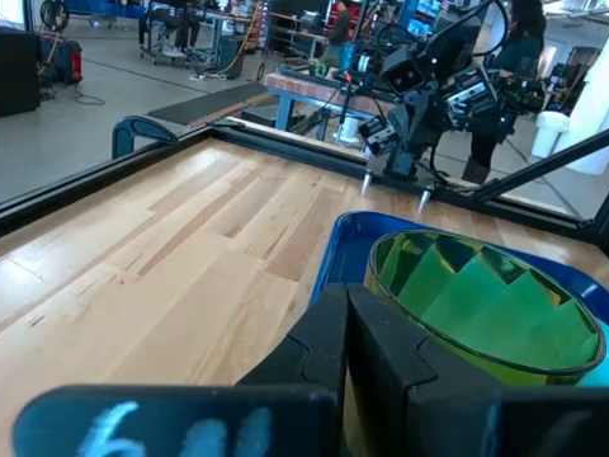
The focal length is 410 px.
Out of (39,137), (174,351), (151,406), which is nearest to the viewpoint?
(151,406)

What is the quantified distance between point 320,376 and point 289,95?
1.78 metres

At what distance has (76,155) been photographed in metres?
2.81

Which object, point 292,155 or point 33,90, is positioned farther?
point 33,90

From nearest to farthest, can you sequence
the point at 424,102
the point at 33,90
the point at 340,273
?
the point at 340,273 → the point at 424,102 → the point at 33,90

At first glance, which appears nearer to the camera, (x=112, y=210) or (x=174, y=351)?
(x=174, y=351)

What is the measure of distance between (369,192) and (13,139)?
302.9 cm

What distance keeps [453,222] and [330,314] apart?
0.63 m

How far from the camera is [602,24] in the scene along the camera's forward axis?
3843 millimetres

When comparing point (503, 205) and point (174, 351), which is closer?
point (174, 351)

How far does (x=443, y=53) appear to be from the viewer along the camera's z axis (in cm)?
56.8

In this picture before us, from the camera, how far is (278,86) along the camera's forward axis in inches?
68.08

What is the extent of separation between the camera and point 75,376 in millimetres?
277

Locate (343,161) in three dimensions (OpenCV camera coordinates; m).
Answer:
(0.073, -0.126, 0.780)

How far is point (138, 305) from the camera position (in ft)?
1.15

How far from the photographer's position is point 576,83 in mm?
3918

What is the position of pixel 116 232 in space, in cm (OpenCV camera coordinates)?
(-20.1, 0.5, 44.0)

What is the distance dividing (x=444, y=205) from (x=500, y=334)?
581mm

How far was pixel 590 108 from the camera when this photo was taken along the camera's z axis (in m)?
3.68

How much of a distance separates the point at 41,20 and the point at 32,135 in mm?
1660

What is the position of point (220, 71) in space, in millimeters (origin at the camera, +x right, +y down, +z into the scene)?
(-998, -1855, 4883)

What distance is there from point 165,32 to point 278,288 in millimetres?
5406

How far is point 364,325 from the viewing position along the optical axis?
0.08m
